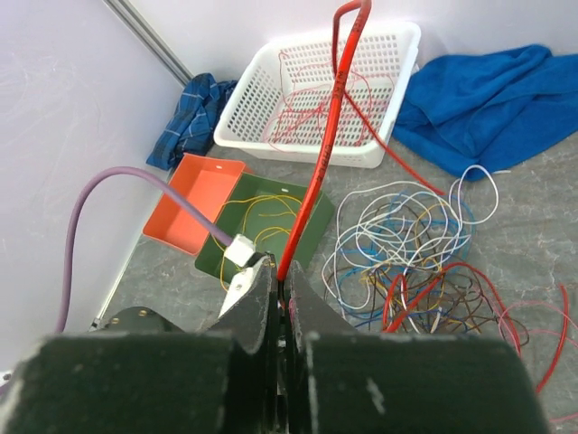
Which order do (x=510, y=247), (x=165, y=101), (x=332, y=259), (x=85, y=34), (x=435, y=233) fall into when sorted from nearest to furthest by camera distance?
(x=510, y=247) < (x=435, y=233) < (x=332, y=259) < (x=85, y=34) < (x=165, y=101)

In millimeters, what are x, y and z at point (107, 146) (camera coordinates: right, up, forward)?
(-413, 165, 807)

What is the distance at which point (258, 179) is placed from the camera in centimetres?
64.5

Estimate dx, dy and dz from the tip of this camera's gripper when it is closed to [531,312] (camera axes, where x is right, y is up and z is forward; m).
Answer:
(0.295, -0.093, 0.270)

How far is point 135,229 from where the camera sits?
89.4cm

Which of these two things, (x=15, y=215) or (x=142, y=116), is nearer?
(x=15, y=215)

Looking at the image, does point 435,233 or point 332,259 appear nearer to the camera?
point 435,233

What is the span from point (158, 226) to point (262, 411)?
743 millimetres

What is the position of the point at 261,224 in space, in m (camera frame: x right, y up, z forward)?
(-0.049, -0.013, 0.667)

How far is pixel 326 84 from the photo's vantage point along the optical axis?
74.5cm

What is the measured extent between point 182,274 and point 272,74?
0.464 metres

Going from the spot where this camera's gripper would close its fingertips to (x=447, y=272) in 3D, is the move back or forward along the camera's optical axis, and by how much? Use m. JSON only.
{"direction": "forward", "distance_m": 0.331}

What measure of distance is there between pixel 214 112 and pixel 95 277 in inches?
18.77

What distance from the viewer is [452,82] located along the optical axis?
587 mm

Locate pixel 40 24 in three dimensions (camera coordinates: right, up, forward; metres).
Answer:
(-0.471, 0.367, 0.667)

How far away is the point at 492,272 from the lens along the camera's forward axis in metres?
0.457

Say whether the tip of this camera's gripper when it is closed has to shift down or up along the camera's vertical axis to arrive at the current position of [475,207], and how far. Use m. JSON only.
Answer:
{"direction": "up", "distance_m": 0.035}

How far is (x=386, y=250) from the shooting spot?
529 millimetres

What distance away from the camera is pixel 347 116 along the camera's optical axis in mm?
682

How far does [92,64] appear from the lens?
0.755 metres

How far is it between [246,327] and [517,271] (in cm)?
47.6

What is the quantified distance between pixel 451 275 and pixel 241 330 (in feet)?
1.524

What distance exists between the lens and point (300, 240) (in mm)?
543

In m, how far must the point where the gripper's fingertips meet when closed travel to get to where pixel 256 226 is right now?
0.524

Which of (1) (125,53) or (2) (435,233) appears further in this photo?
(1) (125,53)

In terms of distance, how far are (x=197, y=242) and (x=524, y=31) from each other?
2.206 ft

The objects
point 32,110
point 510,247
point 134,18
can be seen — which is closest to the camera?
point 510,247
